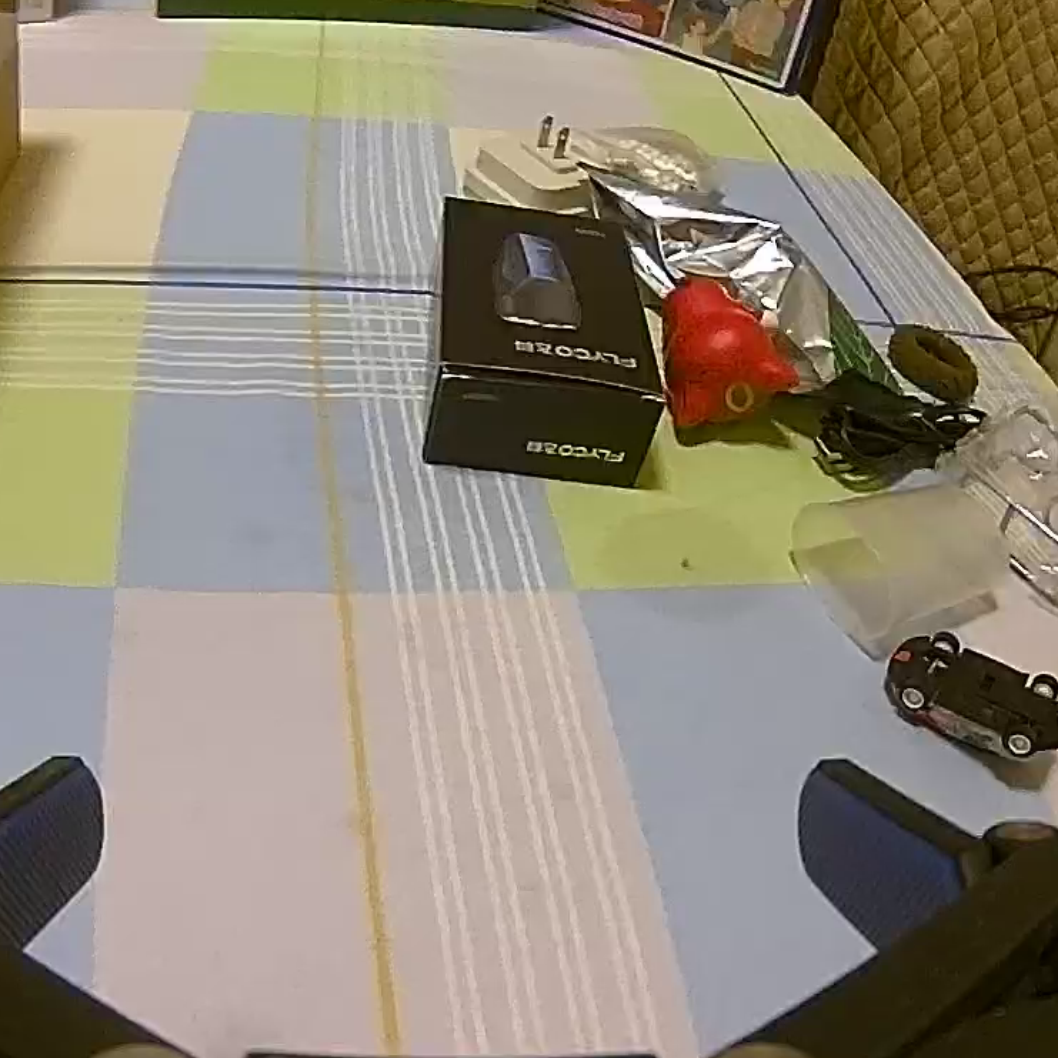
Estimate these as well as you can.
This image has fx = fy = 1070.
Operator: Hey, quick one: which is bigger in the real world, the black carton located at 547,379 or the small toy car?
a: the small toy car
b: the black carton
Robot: b: the black carton
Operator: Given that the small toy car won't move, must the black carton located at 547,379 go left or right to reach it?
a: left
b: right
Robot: b: right
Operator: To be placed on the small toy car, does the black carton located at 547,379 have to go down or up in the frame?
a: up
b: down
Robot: b: down
